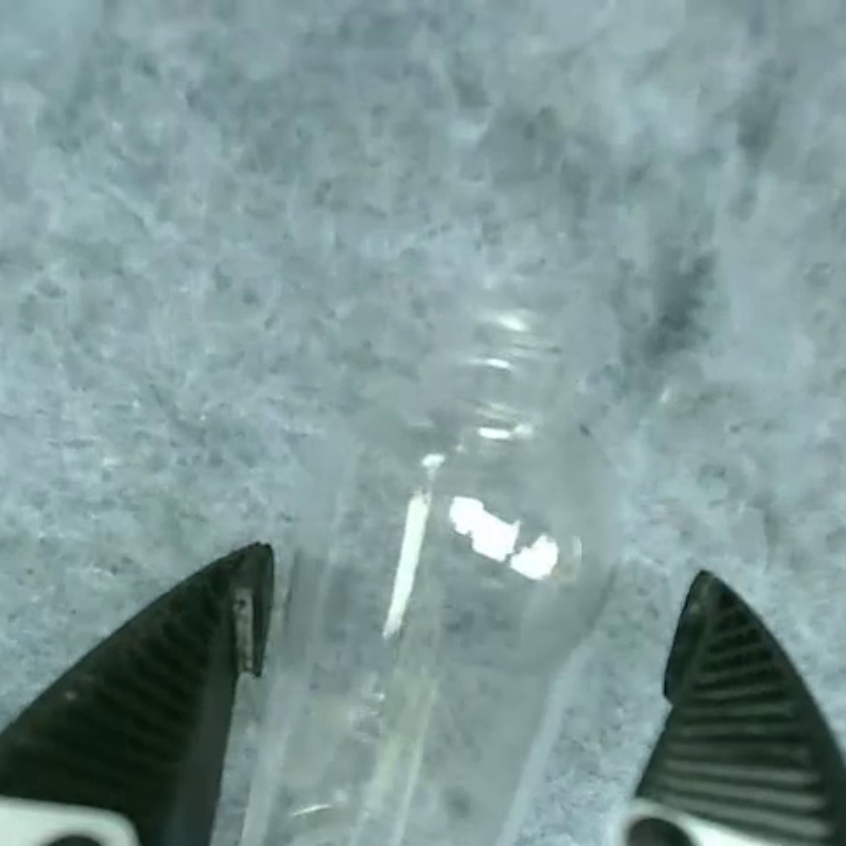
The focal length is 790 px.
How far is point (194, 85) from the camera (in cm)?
10.4
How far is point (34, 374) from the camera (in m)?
0.121
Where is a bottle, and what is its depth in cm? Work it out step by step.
Position in the image: (450, 580)
Edge pixels: (292, 554), (596, 619)
Apparent size = √((596 − 292)² + (619 − 554)²) = 311 px
True size ≈ 5.4 cm
Depth = focal length × true size / apparent size = 790 × 5.4 / 311 = 13.7 cm
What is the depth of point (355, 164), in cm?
10.7
